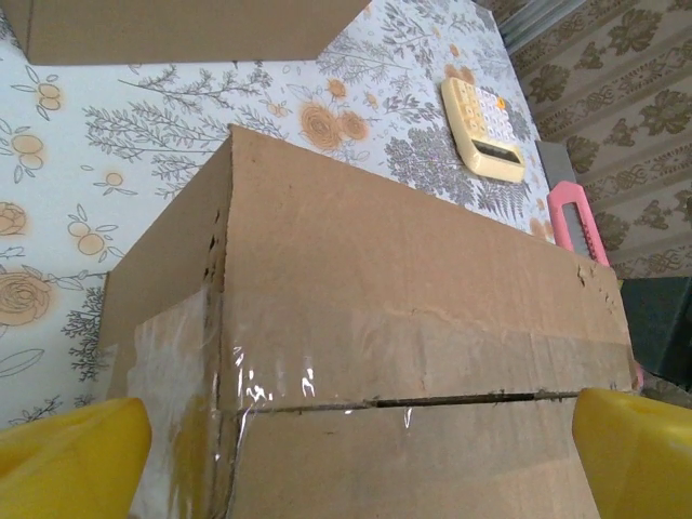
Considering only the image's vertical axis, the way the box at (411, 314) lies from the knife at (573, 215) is down.
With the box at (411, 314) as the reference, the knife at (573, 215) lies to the right in the picture.
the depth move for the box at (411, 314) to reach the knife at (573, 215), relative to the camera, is farther
